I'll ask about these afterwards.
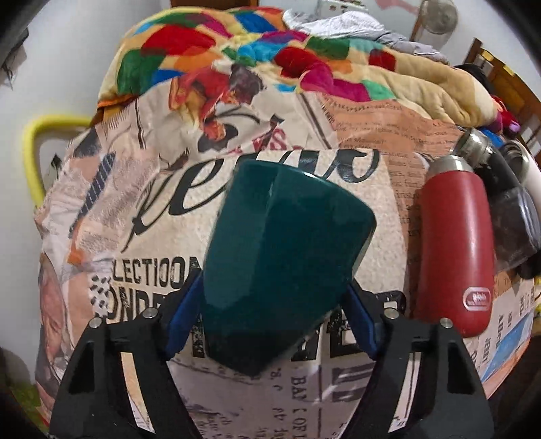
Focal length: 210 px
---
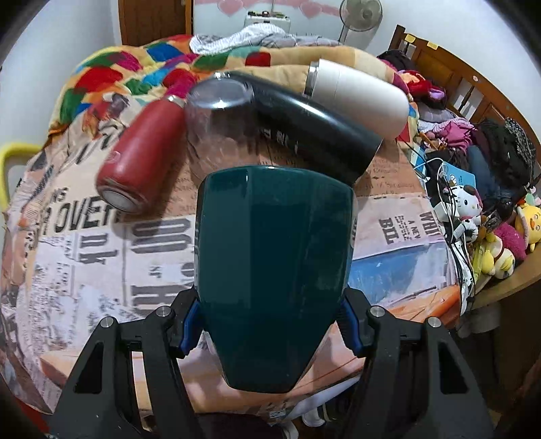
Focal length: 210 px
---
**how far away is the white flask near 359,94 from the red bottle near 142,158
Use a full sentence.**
The red bottle near 142,158 and the white flask near 359,94 sit about 23.6 cm from each other.

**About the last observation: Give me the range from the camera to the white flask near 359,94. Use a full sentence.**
The distance between the camera and the white flask near 359,94 comes out to 19.8 cm.

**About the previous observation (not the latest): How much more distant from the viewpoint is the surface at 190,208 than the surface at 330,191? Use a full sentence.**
From the viewpoint, the surface at 190,208 is farther than the surface at 330,191 by approximately 8.0 cm.

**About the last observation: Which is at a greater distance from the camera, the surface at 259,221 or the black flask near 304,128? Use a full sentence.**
Depth comparison of the surface at 259,221 and the black flask near 304,128: the farther is the black flask near 304,128.

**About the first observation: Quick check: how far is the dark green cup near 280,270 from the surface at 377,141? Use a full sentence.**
distance from the dark green cup near 280,270 to the surface at 377,141 is roughly 30.3 cm

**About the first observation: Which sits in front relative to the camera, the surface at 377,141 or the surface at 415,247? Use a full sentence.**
In the comparison between the surface at 377,141 and the surface at 415,247, the closer to the camera is the surface at 415,247.

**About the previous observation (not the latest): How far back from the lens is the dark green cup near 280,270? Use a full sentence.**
The dark green cup near 280,270 lies at roughly 7.2 cm from the camera.

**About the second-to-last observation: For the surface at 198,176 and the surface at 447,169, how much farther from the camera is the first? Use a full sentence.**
Measured from the camera, the surface at 198,176 sits behind the surface at 447,169 by 5.6 cm.

